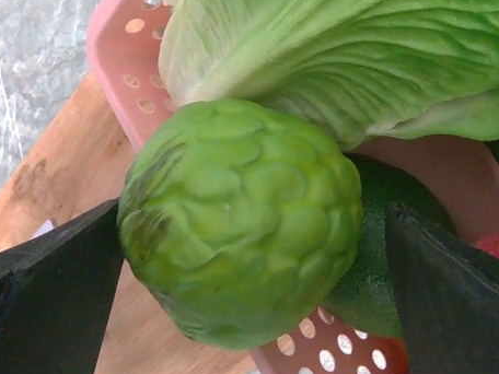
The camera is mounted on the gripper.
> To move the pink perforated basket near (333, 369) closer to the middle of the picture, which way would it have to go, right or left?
left
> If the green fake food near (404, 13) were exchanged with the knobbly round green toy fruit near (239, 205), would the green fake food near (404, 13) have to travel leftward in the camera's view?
yes
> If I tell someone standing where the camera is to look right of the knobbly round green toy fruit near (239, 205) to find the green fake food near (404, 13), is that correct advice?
yes
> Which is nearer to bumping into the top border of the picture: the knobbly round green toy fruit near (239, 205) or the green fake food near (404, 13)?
the green fake food
